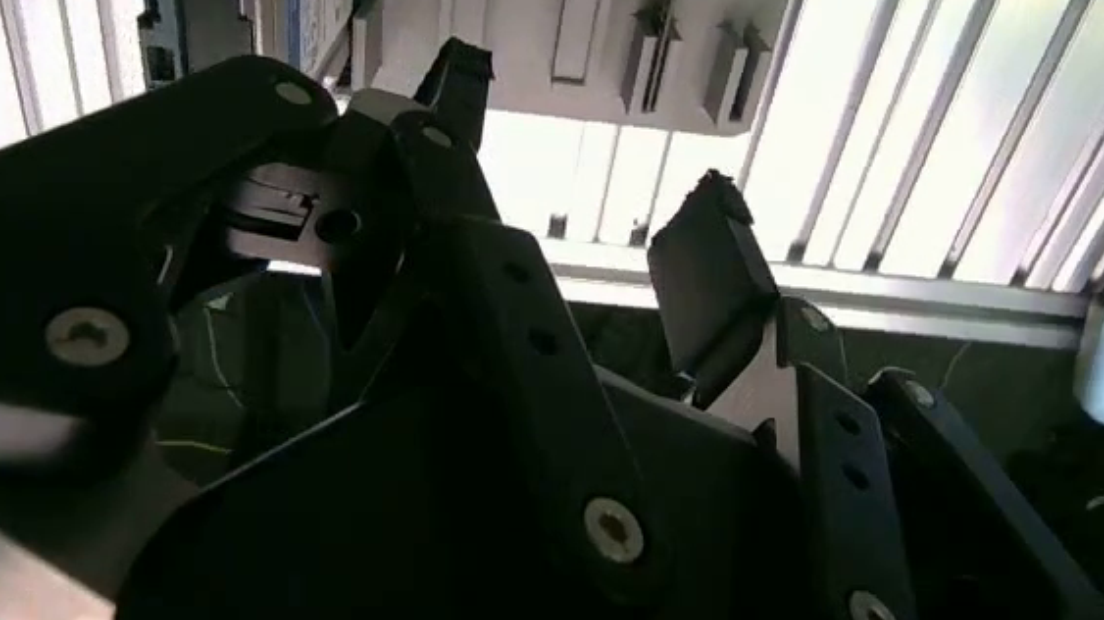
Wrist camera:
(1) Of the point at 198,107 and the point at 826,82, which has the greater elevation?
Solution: The point at 198,107.
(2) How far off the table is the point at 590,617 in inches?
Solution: About 11.1 in.
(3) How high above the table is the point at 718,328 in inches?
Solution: About 8.4 in.
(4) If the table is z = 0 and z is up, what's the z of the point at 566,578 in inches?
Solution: About 11.0 in.
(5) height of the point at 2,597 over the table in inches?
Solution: About 11.0 in.
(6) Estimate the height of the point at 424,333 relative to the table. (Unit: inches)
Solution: About 9.6 in.
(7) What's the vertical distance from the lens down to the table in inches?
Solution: About 12.4 in.
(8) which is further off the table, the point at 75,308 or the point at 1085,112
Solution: The point at 75,308.
